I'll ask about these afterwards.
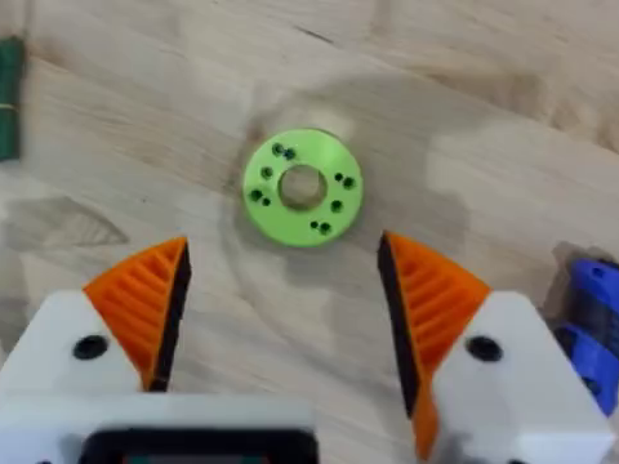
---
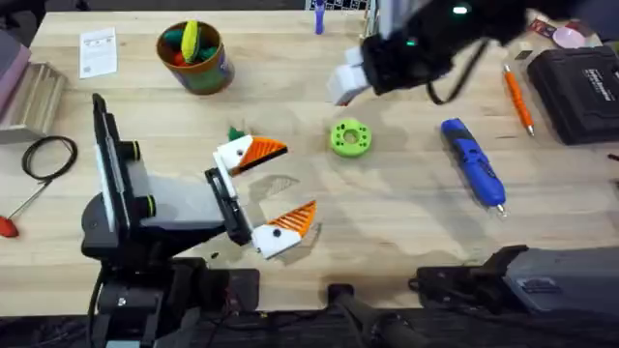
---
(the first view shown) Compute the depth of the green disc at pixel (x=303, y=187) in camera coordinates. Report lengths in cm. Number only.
36.9
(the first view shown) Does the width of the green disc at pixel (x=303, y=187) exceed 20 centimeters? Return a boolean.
False
